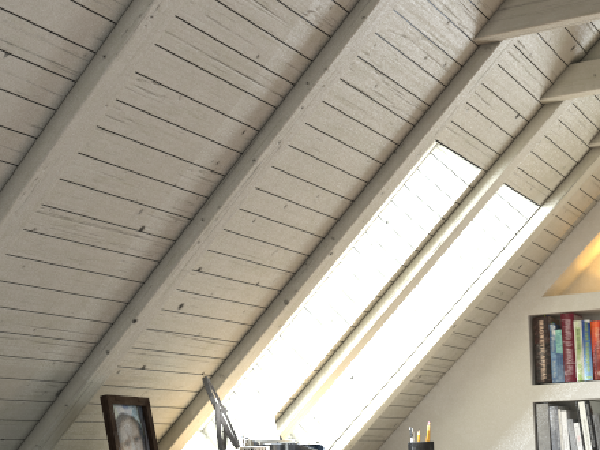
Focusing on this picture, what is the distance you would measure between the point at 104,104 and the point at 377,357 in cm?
241

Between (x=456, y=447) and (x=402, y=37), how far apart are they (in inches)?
90.9

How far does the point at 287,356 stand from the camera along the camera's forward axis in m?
3.81

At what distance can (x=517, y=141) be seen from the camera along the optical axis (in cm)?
364

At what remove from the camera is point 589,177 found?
14.3ft

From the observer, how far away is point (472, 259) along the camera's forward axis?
427cm

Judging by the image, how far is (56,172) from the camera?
2.16 m

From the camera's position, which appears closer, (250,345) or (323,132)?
(323,132)

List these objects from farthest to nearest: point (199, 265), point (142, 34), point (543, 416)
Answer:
1. point (543, 416)
2. point (199, 265)
3. point (142, 34)

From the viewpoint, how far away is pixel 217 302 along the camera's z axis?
3.02 m

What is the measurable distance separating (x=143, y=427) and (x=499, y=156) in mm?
1472

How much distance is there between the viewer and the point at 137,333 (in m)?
2.75

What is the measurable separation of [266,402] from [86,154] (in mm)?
1730

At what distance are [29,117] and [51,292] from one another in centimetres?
51

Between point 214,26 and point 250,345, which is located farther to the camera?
point 250,345

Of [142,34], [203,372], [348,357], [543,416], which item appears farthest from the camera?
[543,416]

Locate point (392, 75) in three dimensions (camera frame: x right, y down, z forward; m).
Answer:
(0.21, -0.34, 2.88)

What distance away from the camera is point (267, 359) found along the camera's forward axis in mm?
3839

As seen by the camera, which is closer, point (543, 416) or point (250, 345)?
point (250, 345)

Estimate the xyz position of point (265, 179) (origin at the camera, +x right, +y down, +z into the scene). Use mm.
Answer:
(-81, -102, 2784)

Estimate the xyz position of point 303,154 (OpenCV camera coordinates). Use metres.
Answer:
(0.01, -0.16, 2.83)

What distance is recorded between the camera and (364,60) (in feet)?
9.05

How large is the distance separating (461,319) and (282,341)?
786 mm
